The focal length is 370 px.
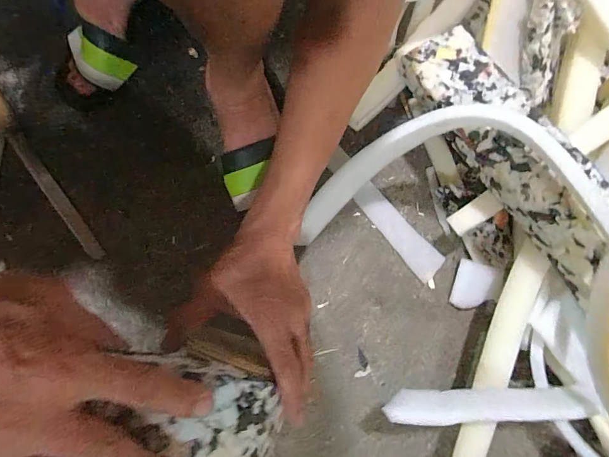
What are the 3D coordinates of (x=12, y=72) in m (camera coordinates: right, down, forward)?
(-0.437, -0.233, 0.553)

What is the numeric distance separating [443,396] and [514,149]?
0.778ft

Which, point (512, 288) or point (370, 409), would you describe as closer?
point (512, 288)

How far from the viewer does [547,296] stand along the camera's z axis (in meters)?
0.36

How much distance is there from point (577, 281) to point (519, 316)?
59 mm

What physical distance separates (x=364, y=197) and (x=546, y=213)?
20.0 centimetres

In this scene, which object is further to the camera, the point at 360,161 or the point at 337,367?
the point at 337,367

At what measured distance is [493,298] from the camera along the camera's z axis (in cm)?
42.2

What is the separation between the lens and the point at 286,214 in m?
0.32

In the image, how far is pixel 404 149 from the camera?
1.277ft

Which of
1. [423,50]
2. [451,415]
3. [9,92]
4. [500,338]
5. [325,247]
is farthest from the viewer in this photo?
[9,92]

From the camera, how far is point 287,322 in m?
0.30

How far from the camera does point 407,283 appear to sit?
17.65 inches

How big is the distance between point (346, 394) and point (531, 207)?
0.28 meters

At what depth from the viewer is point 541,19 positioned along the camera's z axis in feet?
1.26

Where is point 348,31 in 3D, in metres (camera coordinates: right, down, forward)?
(0.033, -0.147, 0.274)

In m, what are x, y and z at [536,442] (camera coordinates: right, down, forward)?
(0.260, 0.239, 0.407)

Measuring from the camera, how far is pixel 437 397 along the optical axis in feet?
1.02

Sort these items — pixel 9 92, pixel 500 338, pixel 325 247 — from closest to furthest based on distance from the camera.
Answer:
pixel 500 338, pixel 325 247, pixel 9 92

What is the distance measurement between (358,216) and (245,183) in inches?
5.87

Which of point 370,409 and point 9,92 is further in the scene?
point 9,92

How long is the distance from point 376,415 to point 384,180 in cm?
28.5

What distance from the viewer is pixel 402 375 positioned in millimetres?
421
